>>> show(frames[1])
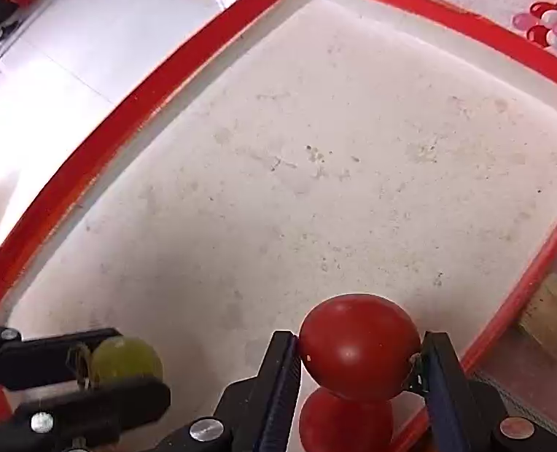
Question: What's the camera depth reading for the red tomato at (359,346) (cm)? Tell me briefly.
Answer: Roughly 10.6 cm from the viewpoint.

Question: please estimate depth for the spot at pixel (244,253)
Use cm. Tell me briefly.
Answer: Roughly 19.5 cm from the viewpoint.

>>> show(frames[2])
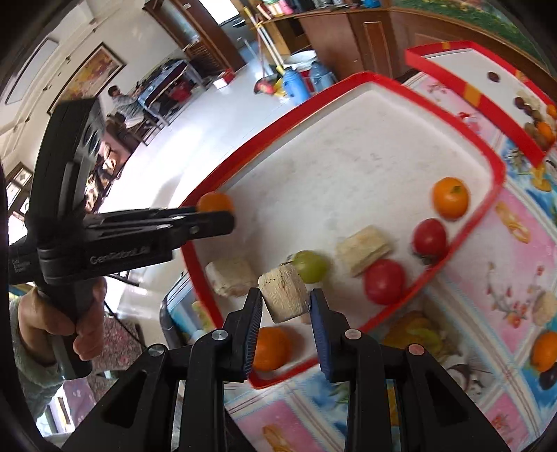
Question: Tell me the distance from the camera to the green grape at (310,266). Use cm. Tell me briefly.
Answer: Its depth is about 15.3 cm.

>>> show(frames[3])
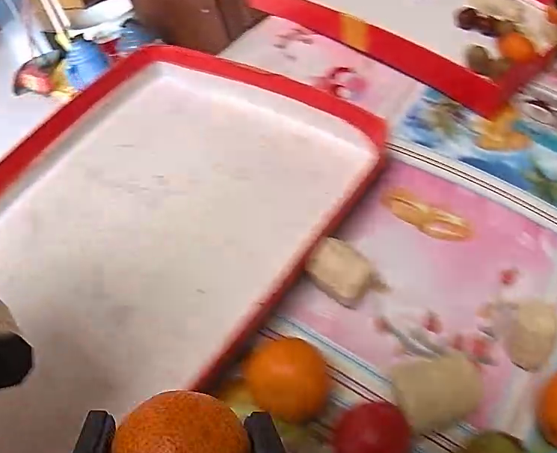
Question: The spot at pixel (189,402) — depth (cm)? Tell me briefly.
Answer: Roughly 10.1 cm.

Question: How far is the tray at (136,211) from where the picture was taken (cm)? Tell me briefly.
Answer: 26.4 cm.

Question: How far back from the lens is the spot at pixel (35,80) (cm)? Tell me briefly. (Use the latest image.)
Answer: I'd estimate 194.1 cm.

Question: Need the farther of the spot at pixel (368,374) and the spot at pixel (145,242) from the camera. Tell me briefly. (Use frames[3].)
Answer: I think the spot at pixel (145,242).

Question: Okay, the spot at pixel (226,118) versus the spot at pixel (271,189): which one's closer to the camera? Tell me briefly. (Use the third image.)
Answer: That's the spot at pixel (271,189).

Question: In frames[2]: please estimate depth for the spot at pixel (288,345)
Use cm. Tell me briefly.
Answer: Estimated at 14.5 cm.

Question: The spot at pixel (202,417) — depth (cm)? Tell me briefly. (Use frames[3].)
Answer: The spot at pixel (202,417) sits about 9.7 cm away.

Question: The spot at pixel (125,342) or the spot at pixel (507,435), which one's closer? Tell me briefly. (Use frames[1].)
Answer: Should be the spot at pixel (507,435).

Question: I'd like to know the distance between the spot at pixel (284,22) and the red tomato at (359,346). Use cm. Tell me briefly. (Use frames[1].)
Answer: Around 21.2 cm.

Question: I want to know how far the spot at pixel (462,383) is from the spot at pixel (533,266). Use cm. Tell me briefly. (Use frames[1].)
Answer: That's roughly 6.9 cm.

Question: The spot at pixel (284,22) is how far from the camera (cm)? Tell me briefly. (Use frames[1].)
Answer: 25.3 cm, roughly.

